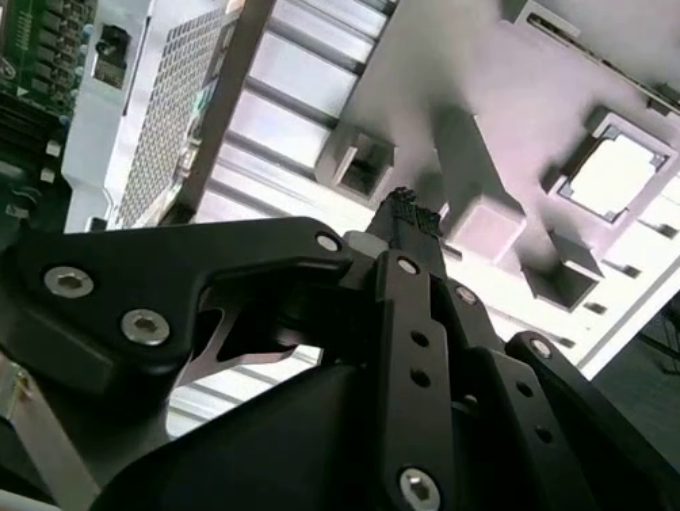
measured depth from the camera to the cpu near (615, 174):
341 millimeters
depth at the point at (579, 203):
356 millimeters
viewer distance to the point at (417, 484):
65 millimeters
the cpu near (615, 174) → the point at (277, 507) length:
346 millimeters
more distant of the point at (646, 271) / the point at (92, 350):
the point at (646, 271)
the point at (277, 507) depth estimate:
61 millimeters
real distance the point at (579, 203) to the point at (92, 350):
349 millimeters
